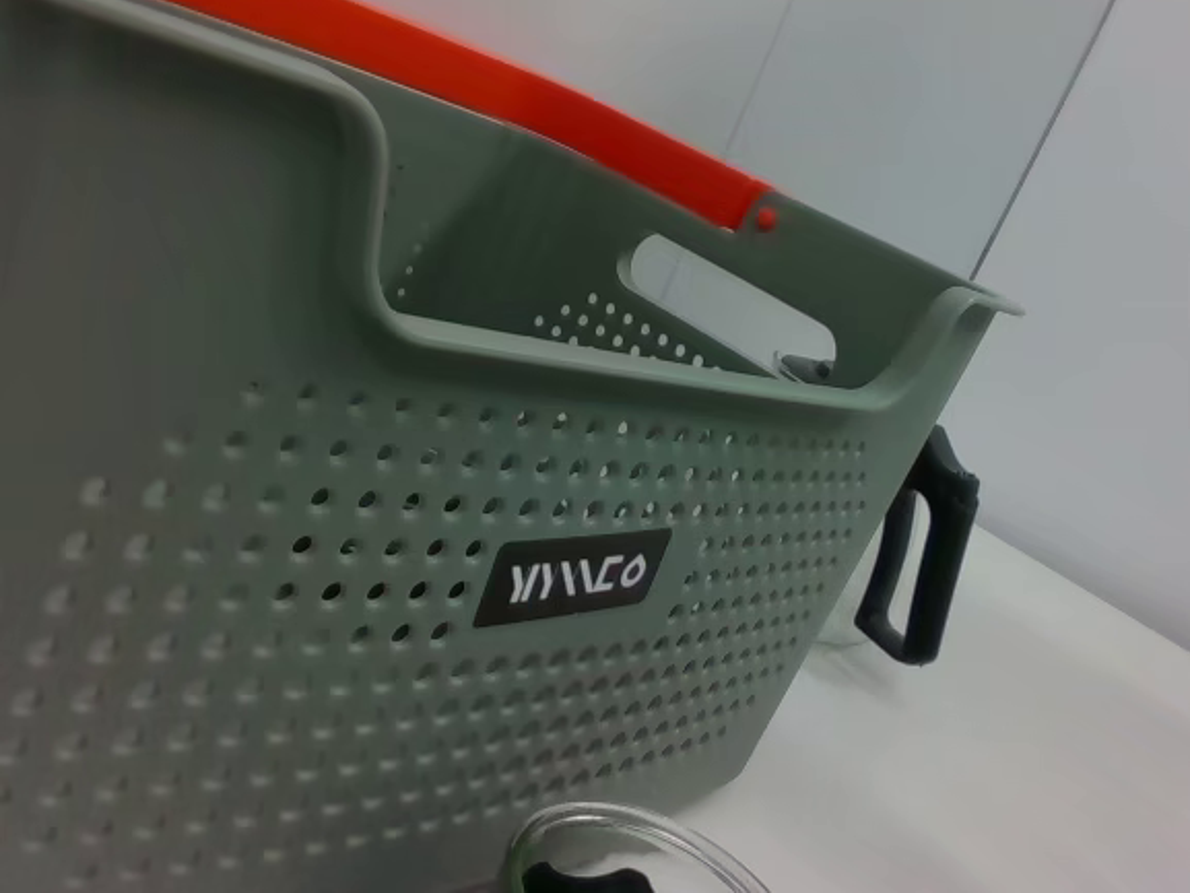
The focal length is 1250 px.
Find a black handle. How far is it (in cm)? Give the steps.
Pixel: (937, 475)
Edges: (890, 654), (952, 449)
Apparent span = √((952 - 890)² + (654 - 449)²) = 214 px
True span ≈ 9.9 cm
Depth = focal length × true span / apparent span = 1250 × 9.9 / 214 = 57.8 cm
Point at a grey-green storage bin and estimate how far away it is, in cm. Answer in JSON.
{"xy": [314, 646], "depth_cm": 24.8}
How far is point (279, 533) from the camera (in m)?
0.230
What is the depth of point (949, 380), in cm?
39.2
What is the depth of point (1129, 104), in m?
0.919
